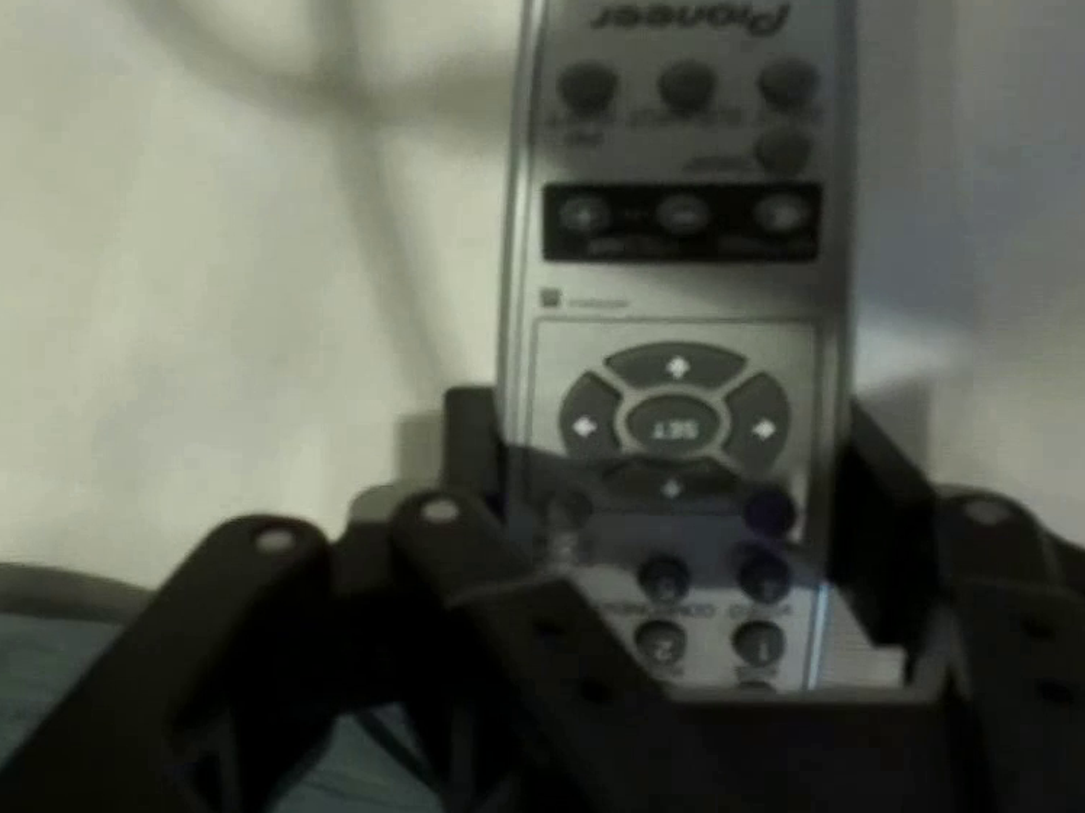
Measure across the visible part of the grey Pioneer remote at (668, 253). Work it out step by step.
Physical size ~ 4.3 cm
Edges: (506, 250), (849, 257)
Apparent size = sqrt((849 - 506)**2 + (257 - 250)**2) = 343 px
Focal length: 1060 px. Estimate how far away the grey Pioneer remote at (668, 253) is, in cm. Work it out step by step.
Distance = focal length * physical size / apparent size = 1060 * 4.3 / 343 = 13.3 cm
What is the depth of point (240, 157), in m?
0.156
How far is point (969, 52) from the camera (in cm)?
14.1
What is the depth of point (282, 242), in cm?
15.9
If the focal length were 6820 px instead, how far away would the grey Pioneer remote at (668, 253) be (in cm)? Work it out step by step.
Distance = focal length * physical size / apparent size = 6820 * 4.3 / 343 = 85.5 cm
